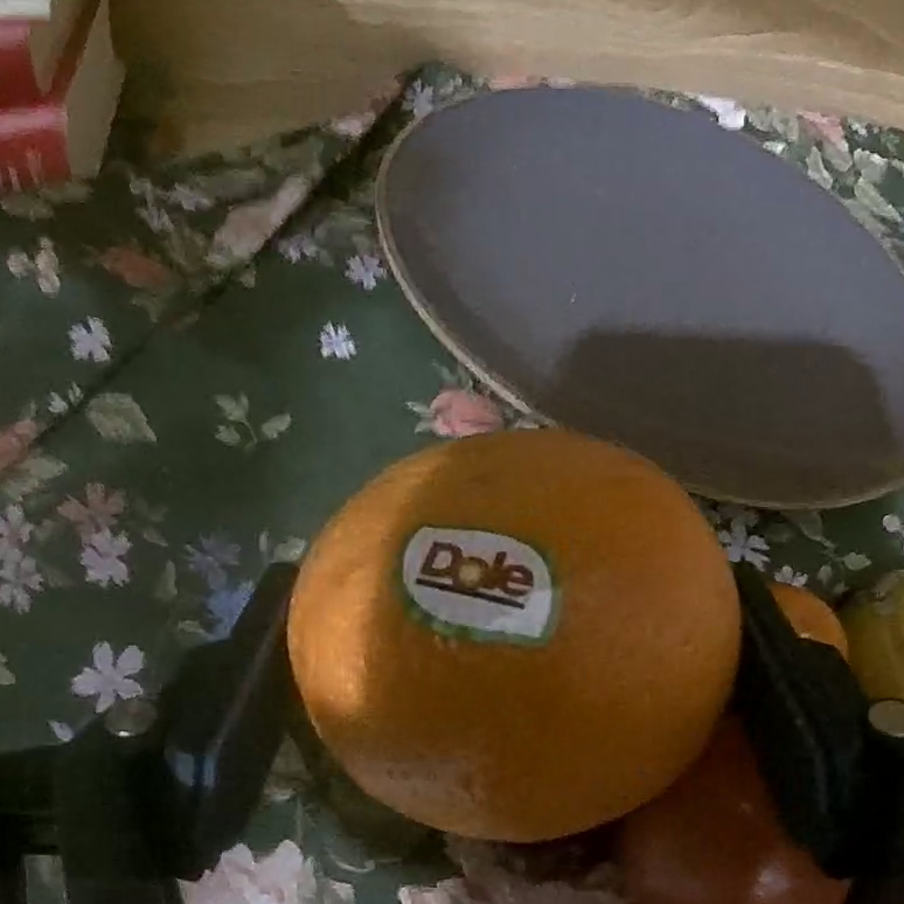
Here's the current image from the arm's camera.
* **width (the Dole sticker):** 0.019 m.
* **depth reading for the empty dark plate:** 0.219 m.
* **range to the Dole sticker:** 0.085 m.
